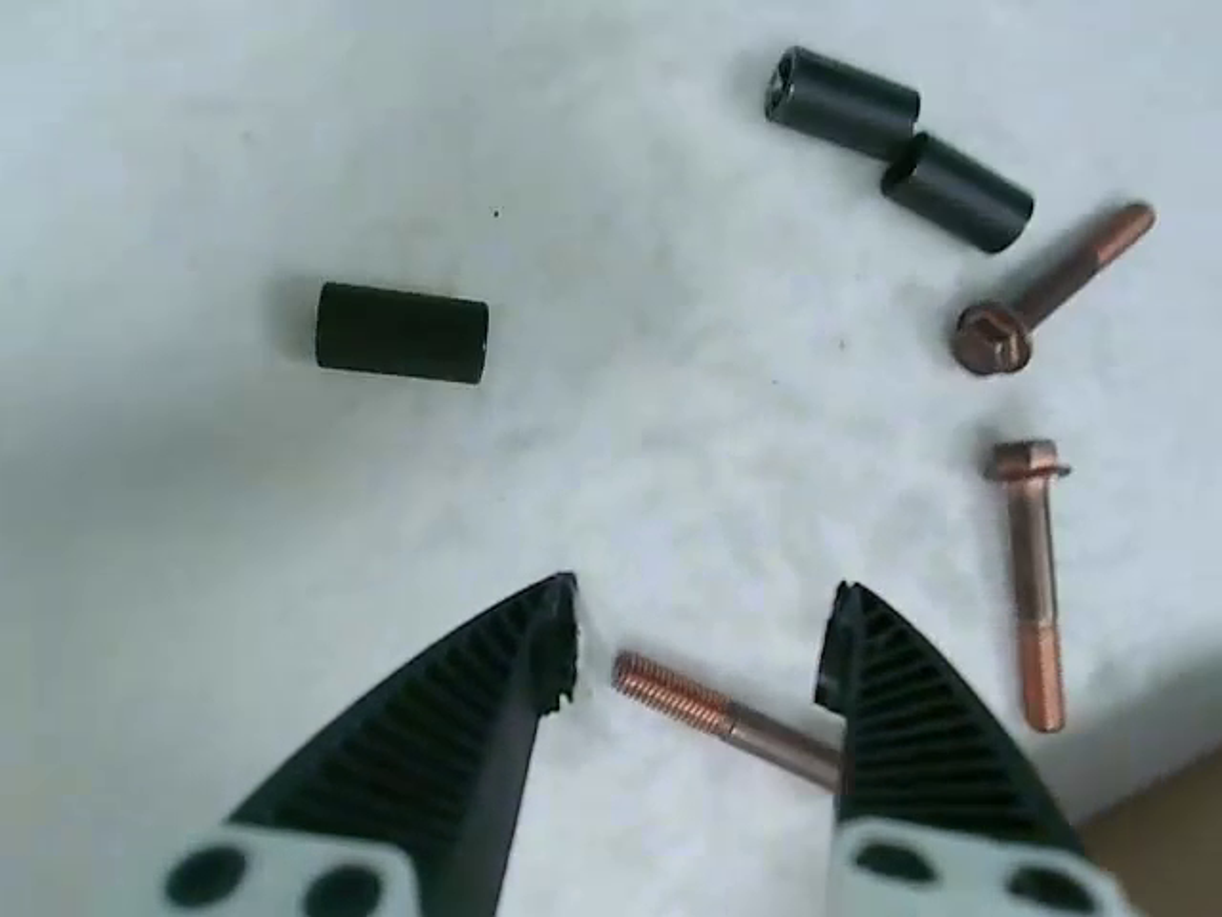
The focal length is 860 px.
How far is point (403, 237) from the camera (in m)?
0.18
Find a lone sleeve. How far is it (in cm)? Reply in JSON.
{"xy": [401, 333], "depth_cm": 17.1}
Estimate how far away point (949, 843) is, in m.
0.08
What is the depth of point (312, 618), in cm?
17.5
